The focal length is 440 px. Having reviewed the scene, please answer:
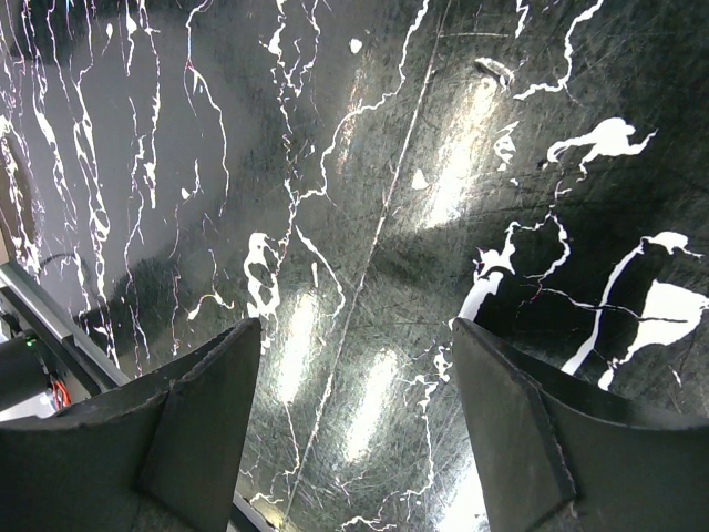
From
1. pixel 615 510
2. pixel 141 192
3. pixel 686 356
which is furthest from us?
pixel 141 192

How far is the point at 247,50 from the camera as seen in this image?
0.557ft

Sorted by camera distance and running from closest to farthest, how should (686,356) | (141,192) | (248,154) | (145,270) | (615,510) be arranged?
(615,510), (686,356), (248,154), (141,192), (145,270)

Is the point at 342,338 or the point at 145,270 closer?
the point at 342,338

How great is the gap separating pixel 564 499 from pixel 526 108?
0.095 m

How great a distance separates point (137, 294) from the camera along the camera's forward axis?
0.295m

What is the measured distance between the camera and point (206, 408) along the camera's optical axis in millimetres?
97

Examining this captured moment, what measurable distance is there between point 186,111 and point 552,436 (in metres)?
0.201

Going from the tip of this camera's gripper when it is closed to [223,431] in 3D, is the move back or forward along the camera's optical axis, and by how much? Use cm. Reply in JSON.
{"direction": "back", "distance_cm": 4.0}

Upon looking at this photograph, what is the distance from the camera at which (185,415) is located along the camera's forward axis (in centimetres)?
8.6

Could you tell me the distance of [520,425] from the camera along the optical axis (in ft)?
0.287

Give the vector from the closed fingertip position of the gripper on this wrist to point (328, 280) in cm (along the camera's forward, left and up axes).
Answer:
(3.4, 1.1, 1.5)

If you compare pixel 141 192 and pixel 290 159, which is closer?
pixel 290 159

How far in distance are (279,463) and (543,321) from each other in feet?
0.612

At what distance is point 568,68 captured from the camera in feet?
0.358

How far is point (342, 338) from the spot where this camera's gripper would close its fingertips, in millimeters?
42

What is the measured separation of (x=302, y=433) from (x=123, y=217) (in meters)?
0.175

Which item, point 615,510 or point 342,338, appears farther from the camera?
point 342,338

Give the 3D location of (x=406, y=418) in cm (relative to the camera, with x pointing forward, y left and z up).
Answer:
(18.2, -2.0, -6.2)

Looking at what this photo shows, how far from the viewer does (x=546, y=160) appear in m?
0.119

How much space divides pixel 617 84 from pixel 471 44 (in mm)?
40

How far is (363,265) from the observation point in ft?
0.556

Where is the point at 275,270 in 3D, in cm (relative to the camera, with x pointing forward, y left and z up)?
(20.2, 3.9, 0.0)

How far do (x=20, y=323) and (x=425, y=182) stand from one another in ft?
1.655

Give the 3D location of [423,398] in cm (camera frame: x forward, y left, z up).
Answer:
(17.3, -2.6, -5.1)

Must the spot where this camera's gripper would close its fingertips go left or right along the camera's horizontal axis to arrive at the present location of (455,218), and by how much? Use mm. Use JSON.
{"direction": "right", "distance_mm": 33}

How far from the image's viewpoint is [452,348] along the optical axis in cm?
15.1
